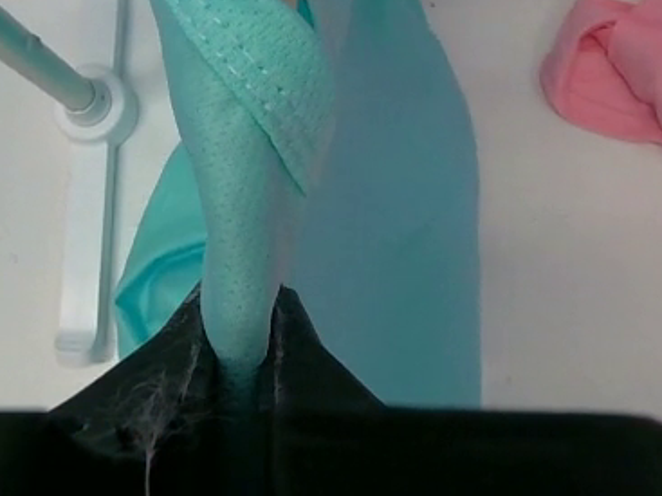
Operator: How far is point (x=273, y=47) from me, looking through this camera?
[A] 102 millimeters
[B] 60 millimeters
Robot: A
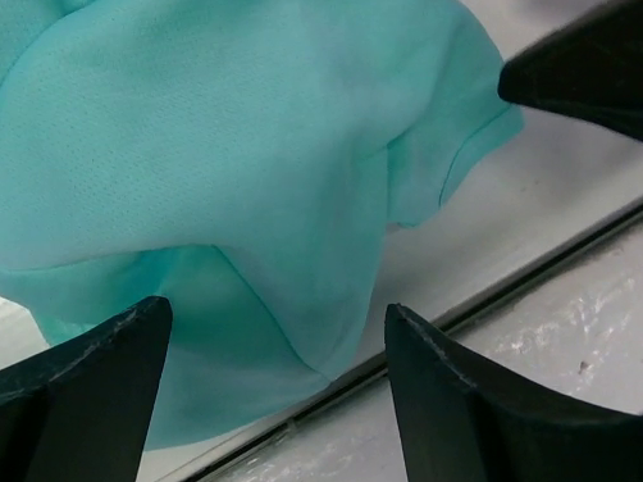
Operator: How far is point (x=519, y=103) from me, looking through this camera?
[A] 166 millimeters
[B] 323 millimeters
Robot: A
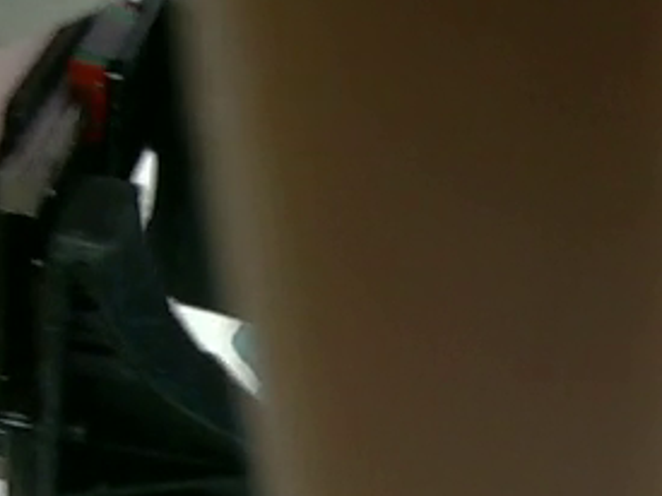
Operator: How far is point (x=51, y=56) from me, looking through this camera?
[A] 211 millimeters
[B] 1014 millimeters
[C] 96 millimeters
[D] 462 millimeters
Robot: A
